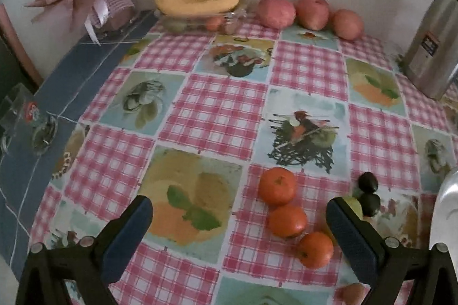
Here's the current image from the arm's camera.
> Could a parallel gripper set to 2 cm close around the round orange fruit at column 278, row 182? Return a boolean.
false
